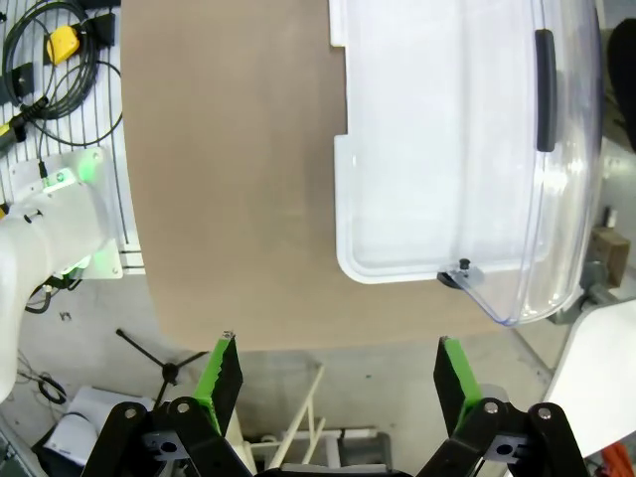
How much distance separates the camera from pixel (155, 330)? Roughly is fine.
1517 mm

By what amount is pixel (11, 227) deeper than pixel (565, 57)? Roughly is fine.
152 mm

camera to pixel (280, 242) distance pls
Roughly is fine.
446 mm

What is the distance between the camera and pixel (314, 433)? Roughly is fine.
1701 mm

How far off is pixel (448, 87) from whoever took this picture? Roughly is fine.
379 mm

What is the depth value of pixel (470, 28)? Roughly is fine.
351 mm

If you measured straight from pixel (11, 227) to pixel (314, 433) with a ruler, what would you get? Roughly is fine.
1726 mm

